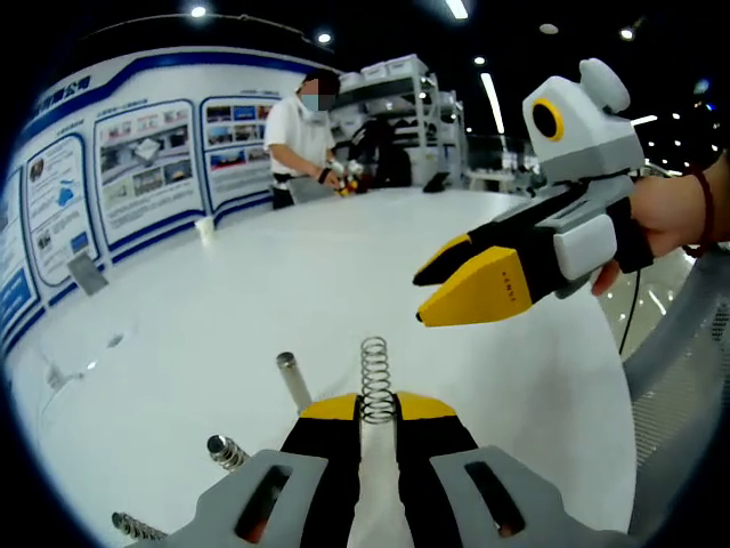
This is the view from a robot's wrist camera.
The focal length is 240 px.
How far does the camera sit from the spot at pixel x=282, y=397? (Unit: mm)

About 166 mm.

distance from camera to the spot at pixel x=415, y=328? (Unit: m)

About 0.235 m.

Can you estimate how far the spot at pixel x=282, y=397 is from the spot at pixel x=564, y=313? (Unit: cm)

About 30.8 cm.

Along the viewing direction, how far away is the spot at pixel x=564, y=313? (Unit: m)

About 0.217 m.

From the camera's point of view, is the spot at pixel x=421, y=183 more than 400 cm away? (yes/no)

No.

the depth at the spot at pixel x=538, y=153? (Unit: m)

About 0.122 m.

